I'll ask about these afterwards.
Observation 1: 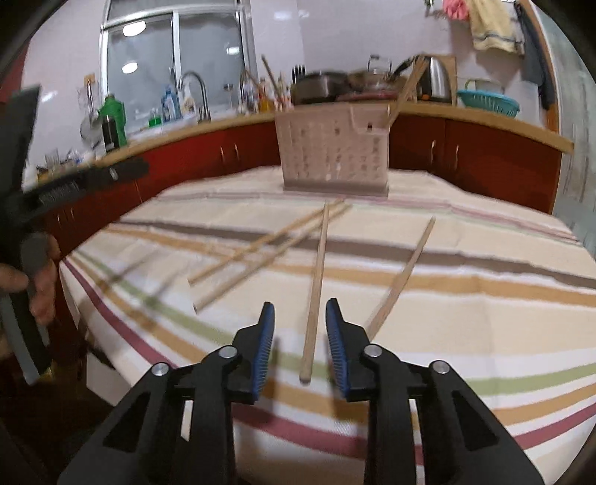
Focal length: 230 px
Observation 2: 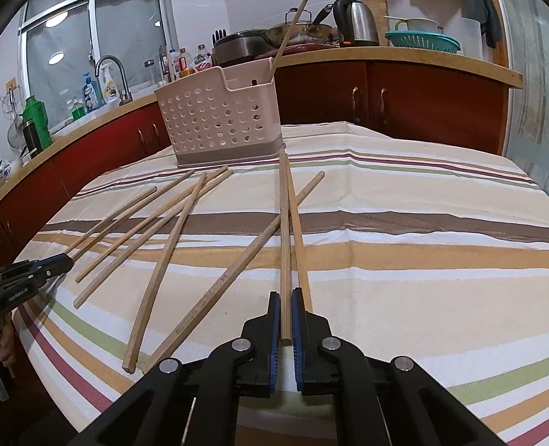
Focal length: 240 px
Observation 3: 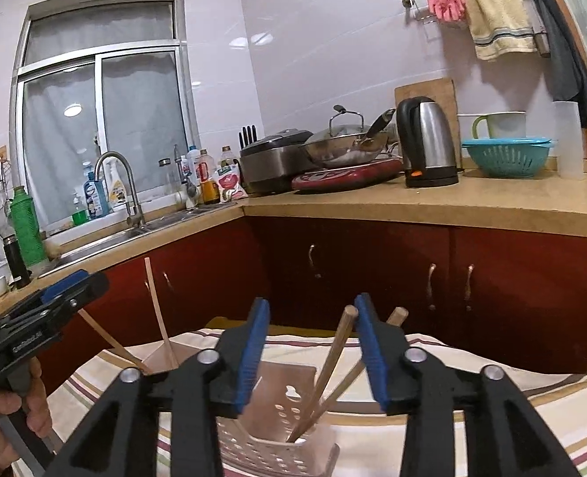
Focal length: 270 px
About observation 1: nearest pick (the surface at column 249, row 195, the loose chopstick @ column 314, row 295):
The loose chopstick @ column 314, row 295.
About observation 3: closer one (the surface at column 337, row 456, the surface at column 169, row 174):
The surface at column 337, row 456.
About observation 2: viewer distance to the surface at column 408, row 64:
40.6 cm.
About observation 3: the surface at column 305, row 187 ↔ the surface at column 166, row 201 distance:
82.8 cm.
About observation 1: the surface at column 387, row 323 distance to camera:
14.3 cm.
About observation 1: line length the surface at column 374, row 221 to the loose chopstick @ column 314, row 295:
14.4 cm.
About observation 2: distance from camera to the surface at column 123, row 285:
16.3 cm.
